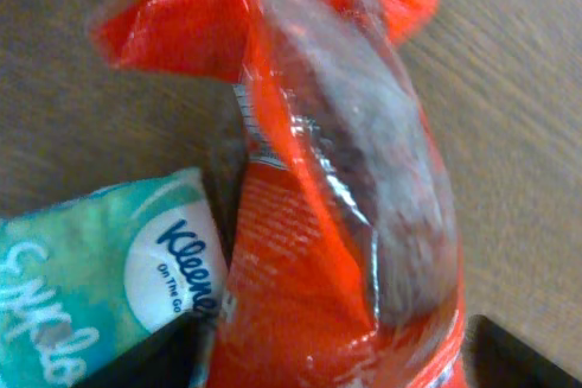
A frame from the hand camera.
lateral correction for the small green packet: Left.
sensor-to-small green packet distance: 0.08 meters.
wrist frame vert delta from the tool axis to the small green packet: Up 0.02 meters.
